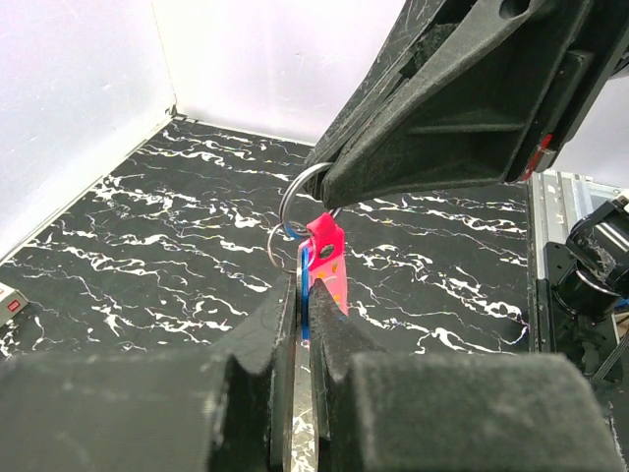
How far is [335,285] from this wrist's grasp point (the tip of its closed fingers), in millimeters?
15

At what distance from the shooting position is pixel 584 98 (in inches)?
5.40

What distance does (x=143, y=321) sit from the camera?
0.48 m

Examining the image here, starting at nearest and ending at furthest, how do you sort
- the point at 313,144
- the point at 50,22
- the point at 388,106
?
the point at 388,106 < the point at 50,22 < the point at 313,144

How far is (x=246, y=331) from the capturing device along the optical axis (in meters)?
0.09

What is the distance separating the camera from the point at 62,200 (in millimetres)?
632

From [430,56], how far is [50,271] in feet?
1.90

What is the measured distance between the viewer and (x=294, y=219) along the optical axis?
23.76 inches

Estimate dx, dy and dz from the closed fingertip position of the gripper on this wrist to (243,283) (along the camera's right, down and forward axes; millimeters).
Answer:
(-84, 41, 368)

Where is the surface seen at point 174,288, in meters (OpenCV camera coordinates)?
(-0.176, 0.066, 0.511)

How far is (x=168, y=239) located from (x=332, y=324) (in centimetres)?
52.6

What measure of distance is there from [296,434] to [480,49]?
0.38m

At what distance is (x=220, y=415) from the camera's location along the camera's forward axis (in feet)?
0.12

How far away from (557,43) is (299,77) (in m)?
0.64

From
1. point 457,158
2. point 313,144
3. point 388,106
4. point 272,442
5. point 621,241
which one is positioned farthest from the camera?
point 313,144

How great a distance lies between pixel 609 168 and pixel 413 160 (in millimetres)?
708

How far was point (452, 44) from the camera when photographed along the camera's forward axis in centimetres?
11.8

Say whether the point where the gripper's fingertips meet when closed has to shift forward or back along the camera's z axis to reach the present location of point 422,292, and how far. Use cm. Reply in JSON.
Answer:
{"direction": "forward", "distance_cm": 35.6}

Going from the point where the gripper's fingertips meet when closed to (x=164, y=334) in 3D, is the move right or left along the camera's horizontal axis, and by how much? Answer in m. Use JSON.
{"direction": "left", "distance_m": 0.171}

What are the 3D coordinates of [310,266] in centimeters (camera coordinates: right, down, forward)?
(0.1, 1.0, 13.9)

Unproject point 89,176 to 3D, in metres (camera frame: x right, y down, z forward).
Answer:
(-0.383, -0.110, 0.674)

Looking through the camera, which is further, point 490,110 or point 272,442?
point 490,110

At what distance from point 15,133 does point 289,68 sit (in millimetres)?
451

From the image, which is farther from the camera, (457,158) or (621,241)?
(621,241)

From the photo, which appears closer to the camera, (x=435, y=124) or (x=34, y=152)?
(x=435, y=124)

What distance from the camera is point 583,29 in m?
0.13

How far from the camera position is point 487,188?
0.66m
